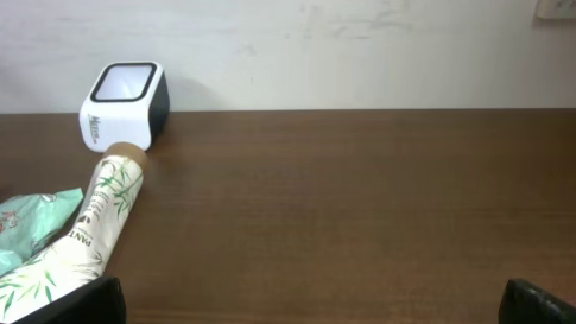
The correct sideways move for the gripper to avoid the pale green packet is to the right.
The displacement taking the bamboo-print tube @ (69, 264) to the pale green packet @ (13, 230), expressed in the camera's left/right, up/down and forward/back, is 2.5 inches left, 0.8 inches up and 1.1 inches forward.
